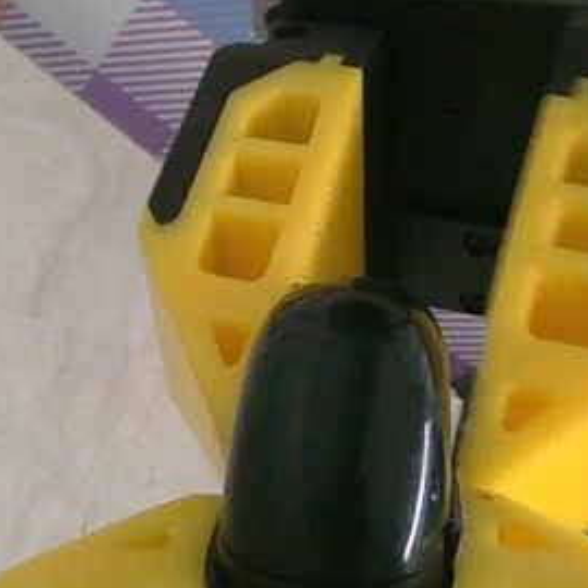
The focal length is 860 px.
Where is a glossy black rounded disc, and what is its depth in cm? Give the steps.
Pixel: (332, 462)
Edges: (221, 513), (449, 513)
Size in pixels = 449 - 221 = 228 px
Real size ≈ 1.9 cm
Depth = focal length × real size / size in pixels = 860 × 1.9 / 228 = 7.2 cm
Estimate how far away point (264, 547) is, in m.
0.07
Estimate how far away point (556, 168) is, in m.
0.12
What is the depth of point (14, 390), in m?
0.46
